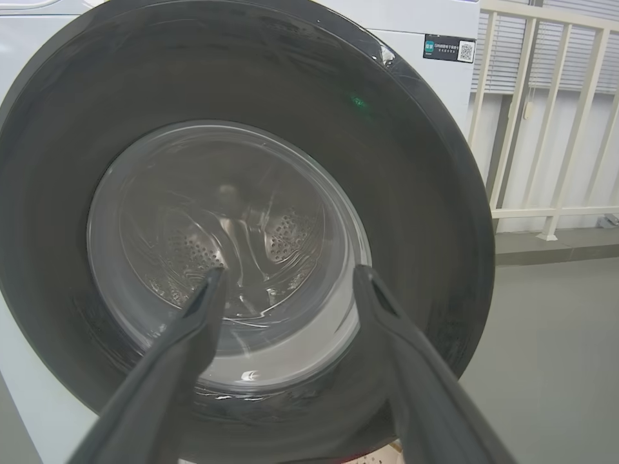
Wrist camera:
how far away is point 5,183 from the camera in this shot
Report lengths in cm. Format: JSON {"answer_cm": 25.0}
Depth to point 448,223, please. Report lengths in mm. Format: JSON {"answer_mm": 254}
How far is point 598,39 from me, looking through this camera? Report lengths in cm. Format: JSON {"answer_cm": 130.7}
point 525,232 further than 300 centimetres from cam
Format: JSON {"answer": false}
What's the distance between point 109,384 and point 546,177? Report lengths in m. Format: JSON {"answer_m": 1.840}
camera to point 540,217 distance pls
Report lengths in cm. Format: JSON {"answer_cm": 162.8}
